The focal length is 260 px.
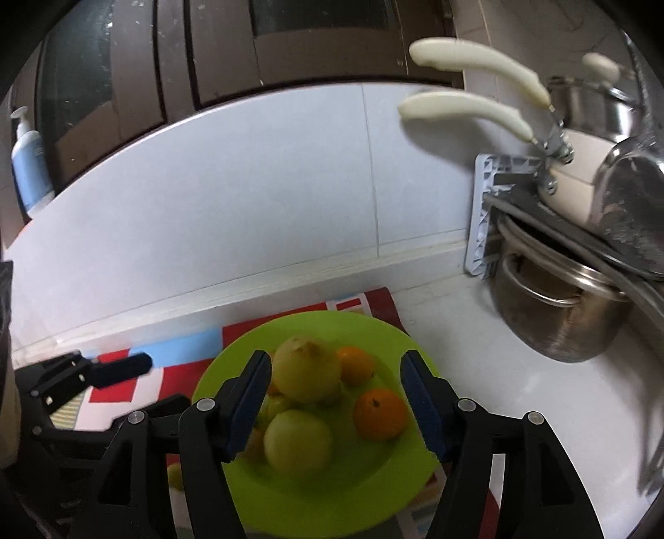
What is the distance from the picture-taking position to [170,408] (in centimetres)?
11.0

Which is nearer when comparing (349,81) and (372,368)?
(372,368)

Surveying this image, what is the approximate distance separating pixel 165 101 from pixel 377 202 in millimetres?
288

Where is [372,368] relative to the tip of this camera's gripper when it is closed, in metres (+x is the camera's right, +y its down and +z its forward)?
(0.029, 0.032, 0.074)

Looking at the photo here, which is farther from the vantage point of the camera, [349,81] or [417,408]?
[349,81]

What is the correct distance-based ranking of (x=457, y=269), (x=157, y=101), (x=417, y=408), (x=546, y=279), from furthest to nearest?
1. (x=457, y=269)
2. (x=157, y=101)
3. (x=546, y=279)
4. (x=417, y=408)

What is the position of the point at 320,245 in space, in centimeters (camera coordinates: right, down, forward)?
(-1.7, -4.4, 27.9)

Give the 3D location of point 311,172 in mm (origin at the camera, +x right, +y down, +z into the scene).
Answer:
(-24, -110, 232)

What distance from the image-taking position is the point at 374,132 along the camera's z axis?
22.1 cm

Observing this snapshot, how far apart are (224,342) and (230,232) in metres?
0.12

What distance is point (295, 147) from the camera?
21.5 cm

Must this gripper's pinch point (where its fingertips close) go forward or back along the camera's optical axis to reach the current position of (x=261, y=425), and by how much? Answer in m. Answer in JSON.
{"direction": "forward", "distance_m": 0.042}

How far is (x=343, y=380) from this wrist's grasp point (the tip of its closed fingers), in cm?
8.9

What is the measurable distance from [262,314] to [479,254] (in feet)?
0.91

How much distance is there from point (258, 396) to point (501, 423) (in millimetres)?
94

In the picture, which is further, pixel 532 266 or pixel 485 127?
pixel 485 127

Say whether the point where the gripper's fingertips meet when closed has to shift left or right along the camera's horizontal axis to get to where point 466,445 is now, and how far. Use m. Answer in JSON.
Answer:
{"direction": "right", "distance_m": 0.036}

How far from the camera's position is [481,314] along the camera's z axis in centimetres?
26.5

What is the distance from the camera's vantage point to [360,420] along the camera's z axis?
162 mm

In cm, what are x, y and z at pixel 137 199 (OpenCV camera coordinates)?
(-20.5, -8.9, 19.6)

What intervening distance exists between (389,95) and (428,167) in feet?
0.30

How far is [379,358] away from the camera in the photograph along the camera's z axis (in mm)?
223

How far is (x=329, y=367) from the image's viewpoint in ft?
0.56

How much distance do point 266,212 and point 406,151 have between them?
0.527ft

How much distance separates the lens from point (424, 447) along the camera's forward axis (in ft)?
0.48

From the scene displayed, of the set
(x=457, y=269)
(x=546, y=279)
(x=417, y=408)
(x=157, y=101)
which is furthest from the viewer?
(x=457, y=269)

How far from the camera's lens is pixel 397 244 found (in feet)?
0.99
